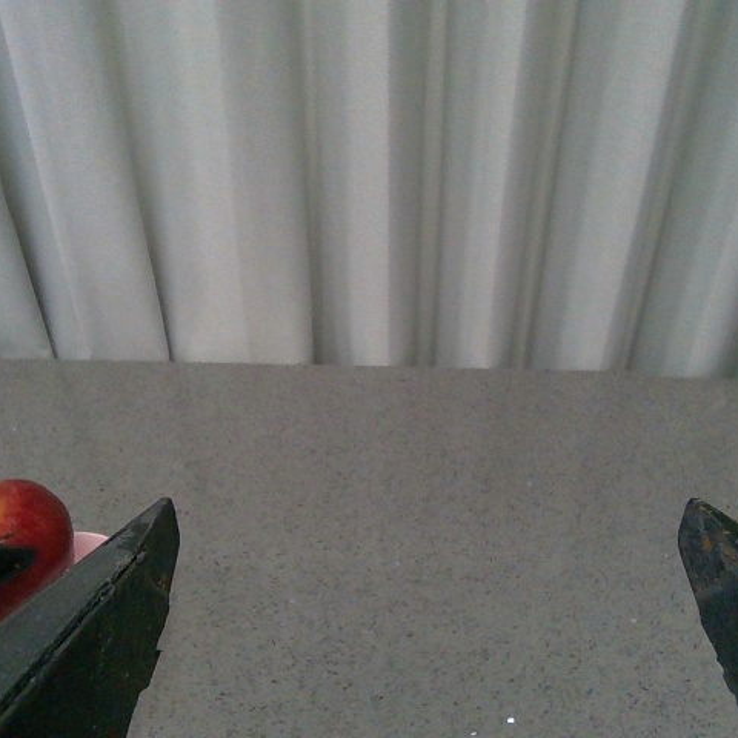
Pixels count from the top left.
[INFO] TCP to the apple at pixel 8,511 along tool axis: 183 millimetres.
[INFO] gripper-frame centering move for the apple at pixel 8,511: Left by 211 millimetres, then down by 168 millimetres.
